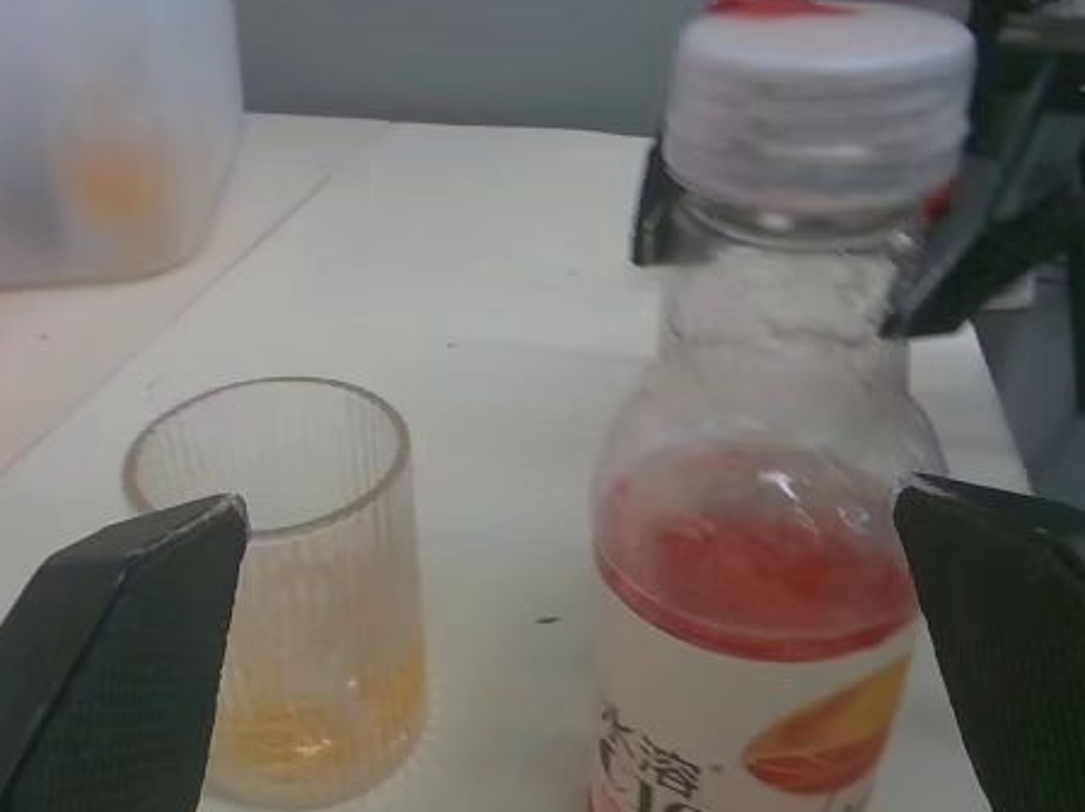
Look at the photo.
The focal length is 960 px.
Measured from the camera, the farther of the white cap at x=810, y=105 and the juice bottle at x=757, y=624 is the juice bottle.
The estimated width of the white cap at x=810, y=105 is 4.0 centimeters.
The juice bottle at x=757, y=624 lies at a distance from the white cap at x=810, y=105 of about 8.3 centimeters.
